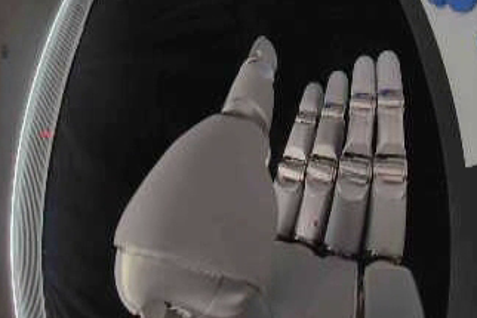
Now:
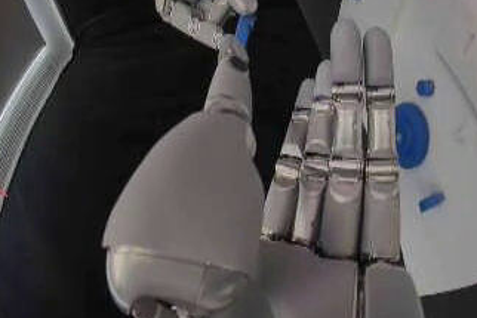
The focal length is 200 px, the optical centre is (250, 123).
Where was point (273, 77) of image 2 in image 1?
out of view
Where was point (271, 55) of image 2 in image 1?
out of view
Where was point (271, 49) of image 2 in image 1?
out of view
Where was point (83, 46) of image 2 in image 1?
out of view
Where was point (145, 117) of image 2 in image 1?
[180, 23]
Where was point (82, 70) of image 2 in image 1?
[110, 0]
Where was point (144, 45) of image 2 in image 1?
out of view
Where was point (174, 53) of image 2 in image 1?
out of view
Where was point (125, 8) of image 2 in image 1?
out of view
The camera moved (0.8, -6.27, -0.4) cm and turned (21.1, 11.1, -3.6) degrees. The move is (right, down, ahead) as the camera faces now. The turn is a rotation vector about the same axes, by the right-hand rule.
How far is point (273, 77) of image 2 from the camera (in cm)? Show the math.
Match in image 1: out of view, so can't triangulate
Estimated depth ~ 102.0 cm
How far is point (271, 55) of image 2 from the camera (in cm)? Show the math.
Match in image 1: out of view, so can't triangulate
Estimated depth ~ 111.2 cm
